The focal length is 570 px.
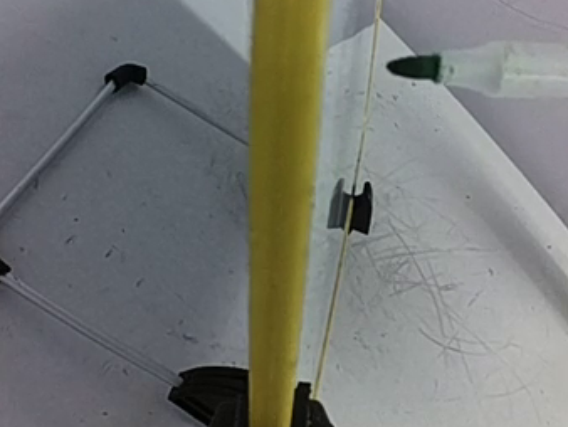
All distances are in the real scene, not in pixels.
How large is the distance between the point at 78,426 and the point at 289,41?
19.0 cm

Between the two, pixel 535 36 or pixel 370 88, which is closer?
pixel 370 88

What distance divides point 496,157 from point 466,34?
0.15 meters

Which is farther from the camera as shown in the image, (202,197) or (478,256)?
(478,256)

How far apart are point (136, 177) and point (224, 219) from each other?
2.01 inches

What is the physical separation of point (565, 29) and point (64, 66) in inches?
20.81

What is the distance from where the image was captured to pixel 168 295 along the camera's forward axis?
0.25 m

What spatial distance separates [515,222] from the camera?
0.53m

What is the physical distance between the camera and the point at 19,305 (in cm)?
20.2

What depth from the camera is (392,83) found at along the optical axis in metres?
0.53

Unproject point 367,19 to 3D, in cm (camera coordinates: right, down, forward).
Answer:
(9.2, -21.0, 59.5)

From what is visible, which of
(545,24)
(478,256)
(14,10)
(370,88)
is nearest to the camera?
(14,10)

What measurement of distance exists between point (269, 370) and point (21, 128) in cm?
21.7

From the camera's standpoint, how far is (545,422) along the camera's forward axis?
37.7cm

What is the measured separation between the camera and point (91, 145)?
0.27 metres

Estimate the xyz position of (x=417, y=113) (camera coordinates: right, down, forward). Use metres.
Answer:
(0.127, -0.093, 0.526)

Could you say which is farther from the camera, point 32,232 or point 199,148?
point 199,148

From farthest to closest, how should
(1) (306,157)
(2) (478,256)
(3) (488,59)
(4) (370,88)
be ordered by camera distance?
(4) (370,88), (2) (478,256), (3) (488,59), (1) (306,157)

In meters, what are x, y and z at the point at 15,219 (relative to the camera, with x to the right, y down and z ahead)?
(-0.111, 0.005, 0.220)

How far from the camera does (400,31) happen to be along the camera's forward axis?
0.64 m

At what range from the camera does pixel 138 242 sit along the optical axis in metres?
0.26

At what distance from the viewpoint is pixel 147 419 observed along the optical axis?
211 millimetres

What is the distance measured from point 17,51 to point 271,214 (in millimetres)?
263
